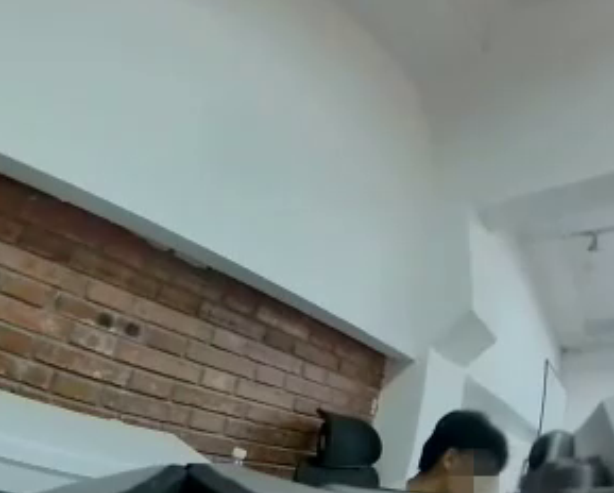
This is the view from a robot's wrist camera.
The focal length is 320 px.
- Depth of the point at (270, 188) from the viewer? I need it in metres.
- 0.934 metres
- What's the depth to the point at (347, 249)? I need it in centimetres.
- 111.9 centimetres
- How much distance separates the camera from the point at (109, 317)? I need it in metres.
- 0.635 metres
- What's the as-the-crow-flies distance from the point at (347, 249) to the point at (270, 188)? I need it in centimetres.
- 34.6 centimetres
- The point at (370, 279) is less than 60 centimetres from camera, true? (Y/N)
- N
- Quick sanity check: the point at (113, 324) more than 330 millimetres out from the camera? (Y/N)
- Y
